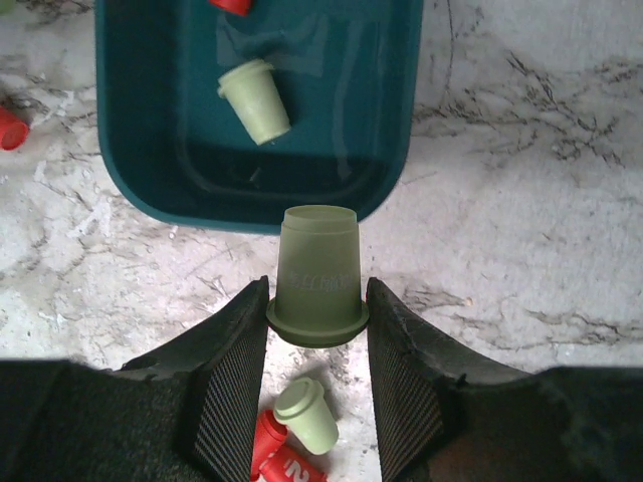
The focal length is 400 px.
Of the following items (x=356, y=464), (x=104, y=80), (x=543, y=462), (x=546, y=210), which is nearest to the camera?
(x=543, y=462)

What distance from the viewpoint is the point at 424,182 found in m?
0.251

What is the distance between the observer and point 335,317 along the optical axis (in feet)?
0.389

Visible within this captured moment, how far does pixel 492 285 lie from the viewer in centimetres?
25.3

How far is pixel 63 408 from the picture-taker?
0.032 meters

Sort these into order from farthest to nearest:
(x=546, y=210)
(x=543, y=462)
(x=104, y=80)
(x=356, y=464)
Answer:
(x=356, y=464), (x=546, y=210), (x=104, y=80), (x=543, y=462)

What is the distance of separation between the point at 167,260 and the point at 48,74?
0.158m

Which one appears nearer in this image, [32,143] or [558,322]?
[558,322]

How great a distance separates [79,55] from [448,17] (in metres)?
0.250

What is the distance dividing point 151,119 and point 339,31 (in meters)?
0.128

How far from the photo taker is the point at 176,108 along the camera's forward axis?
259mm

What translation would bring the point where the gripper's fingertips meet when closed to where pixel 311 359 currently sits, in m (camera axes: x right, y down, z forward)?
(-0.003, 0.065, 0.130)

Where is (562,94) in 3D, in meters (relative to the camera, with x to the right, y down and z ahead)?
(0.142, -0.088, 0.232)

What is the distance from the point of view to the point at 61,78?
28.0cm

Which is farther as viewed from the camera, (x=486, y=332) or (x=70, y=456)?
(x=486, y=332)

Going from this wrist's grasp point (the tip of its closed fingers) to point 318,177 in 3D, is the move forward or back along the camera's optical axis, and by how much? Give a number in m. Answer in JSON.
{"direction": "forward", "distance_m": 0.108}

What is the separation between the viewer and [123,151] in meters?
0.219

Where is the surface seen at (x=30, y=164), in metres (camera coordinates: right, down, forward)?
(-0.220, -0.059, 0.293)

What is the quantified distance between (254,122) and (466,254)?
0.156 m

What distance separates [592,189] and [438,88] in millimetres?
111

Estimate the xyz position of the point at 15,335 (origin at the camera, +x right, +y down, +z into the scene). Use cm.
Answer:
(-25.0, 7.5, 31.6)

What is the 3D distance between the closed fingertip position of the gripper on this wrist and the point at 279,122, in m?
0.123

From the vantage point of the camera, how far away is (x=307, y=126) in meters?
0.253

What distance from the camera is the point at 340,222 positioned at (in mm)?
118

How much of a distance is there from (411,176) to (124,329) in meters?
0.240

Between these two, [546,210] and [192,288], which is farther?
[192,288]

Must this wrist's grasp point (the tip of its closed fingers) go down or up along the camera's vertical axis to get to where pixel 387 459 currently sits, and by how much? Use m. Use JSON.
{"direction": "down", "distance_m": 0.021}
